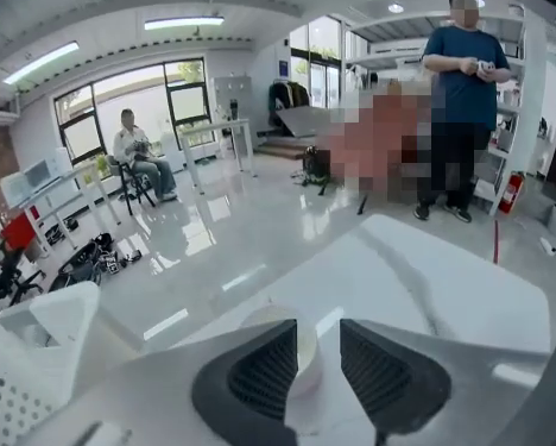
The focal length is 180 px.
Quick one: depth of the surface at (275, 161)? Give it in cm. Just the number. 320.3
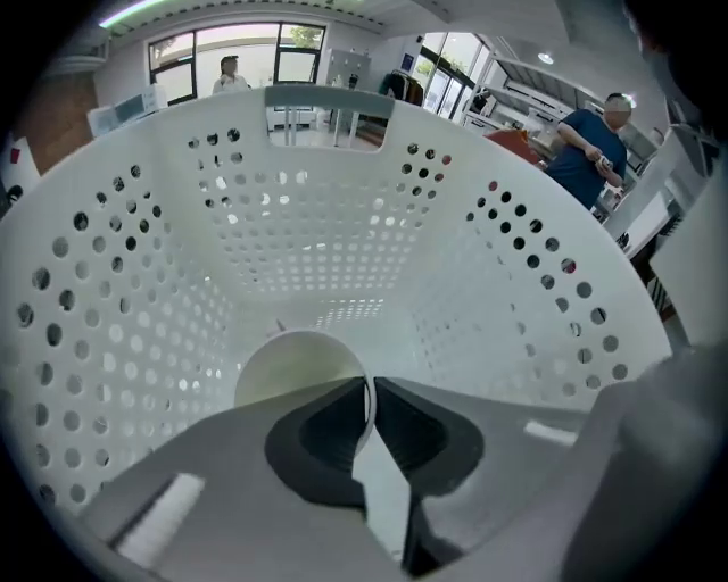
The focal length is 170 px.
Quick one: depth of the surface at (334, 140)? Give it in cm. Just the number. 203.6
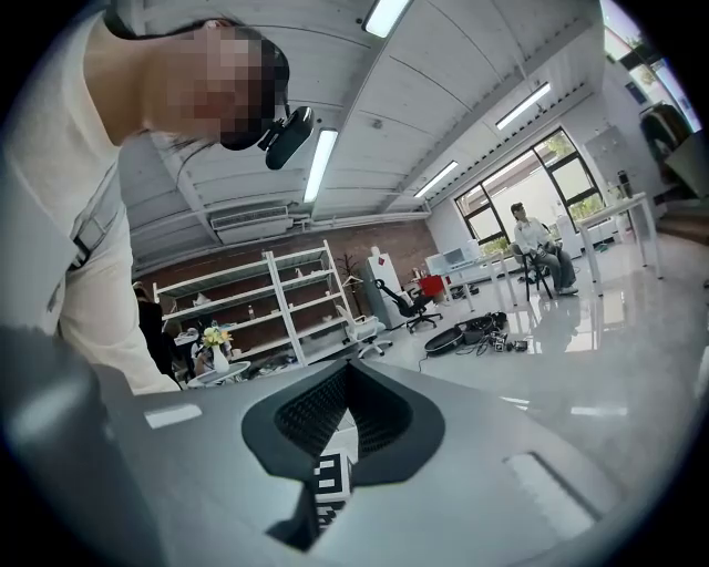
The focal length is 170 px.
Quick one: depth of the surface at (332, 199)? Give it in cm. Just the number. 325.9
